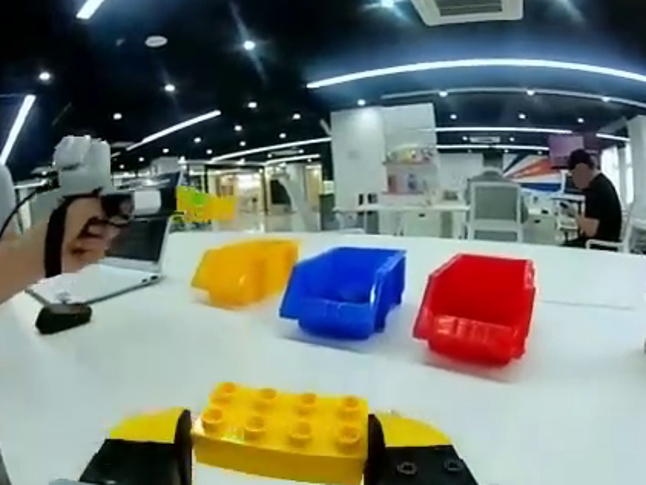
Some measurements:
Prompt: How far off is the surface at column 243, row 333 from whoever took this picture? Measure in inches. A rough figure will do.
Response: Approx. 15 in

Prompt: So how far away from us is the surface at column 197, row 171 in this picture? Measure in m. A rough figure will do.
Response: Approx. 4.81 m

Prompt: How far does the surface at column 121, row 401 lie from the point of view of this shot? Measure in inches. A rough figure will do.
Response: Approx. 9 in

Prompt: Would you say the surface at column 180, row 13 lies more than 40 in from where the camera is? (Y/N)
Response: Y

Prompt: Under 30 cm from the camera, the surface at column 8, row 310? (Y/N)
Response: N

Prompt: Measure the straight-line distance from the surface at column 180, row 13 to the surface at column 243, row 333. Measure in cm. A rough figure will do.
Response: Approx. 308 cm

